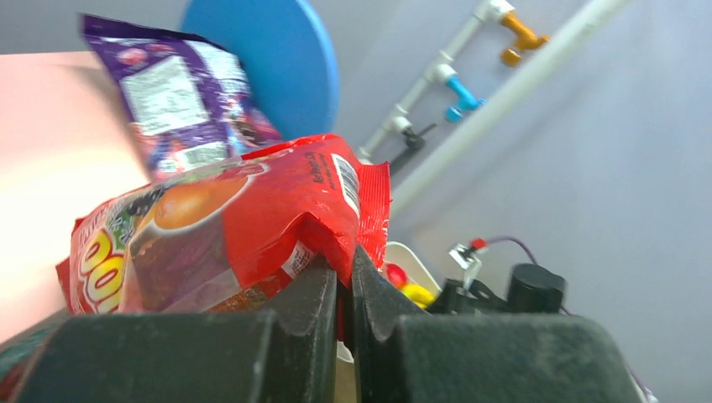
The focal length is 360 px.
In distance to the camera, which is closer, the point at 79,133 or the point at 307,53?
the point at 79,133

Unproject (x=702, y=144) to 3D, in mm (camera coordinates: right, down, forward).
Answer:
(583, -100, 593)

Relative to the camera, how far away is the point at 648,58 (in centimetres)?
59.7

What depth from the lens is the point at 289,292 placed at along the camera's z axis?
0.295ft

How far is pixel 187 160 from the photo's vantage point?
11.21 inches

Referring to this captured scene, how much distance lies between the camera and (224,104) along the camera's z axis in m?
0.311

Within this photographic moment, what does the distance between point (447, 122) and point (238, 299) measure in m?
0.798

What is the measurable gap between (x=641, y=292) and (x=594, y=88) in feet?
1.337

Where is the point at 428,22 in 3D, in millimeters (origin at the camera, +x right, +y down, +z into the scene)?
(172, -397, 783)

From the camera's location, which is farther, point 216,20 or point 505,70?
point 505,70

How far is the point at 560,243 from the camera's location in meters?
0.765

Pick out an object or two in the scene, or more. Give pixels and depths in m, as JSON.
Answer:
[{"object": "red snack packet", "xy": [243, 210], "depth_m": 0.124}]

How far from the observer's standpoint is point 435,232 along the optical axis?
929 mm

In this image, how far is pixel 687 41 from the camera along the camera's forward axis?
56.5 centimetres

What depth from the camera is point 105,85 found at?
0.311 meters

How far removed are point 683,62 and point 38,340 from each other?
852mm

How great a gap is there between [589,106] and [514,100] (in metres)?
0.134

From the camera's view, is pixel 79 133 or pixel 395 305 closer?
pixel 395 305
